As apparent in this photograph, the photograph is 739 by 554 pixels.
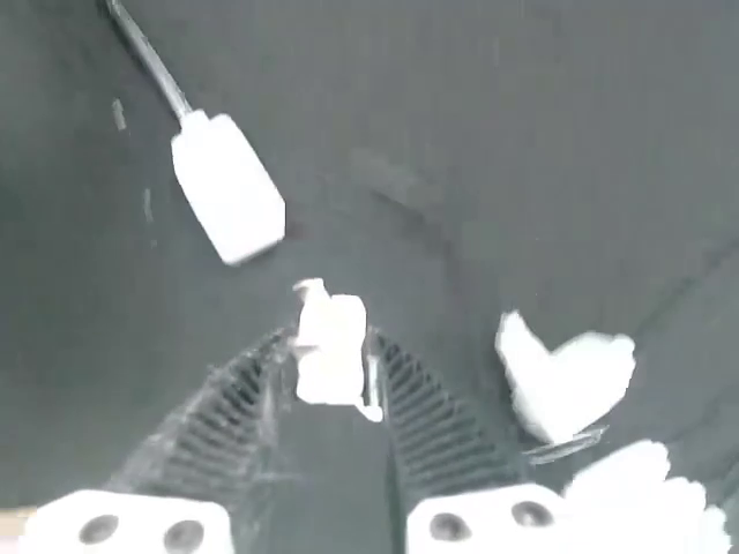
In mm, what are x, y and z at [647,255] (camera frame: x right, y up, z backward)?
(153, 7, -284)

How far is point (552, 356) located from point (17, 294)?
0.25 metres

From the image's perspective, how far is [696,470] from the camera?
304 millimetres

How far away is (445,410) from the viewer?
0.10 metres

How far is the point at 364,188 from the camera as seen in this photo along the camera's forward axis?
0.25 m

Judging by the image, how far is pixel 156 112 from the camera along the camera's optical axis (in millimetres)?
222

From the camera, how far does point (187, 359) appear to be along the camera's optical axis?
9.13 inches

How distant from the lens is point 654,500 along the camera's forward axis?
0.941 ft

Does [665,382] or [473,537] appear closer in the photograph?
[473,537]

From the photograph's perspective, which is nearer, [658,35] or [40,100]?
[40,100]

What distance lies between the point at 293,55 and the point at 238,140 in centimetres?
4.8

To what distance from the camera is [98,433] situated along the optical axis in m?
0.23

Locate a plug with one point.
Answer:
[329,328]

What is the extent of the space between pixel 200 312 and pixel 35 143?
0.309 feet

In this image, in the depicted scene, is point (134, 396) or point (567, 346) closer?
point (134, 396)

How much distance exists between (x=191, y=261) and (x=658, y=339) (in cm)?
25.0

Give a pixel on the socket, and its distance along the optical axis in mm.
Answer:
(228, 201), 219 mm

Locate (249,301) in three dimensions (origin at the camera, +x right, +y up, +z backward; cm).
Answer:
(-5.1, -1.5, -23.7)

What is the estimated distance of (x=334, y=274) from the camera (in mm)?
245
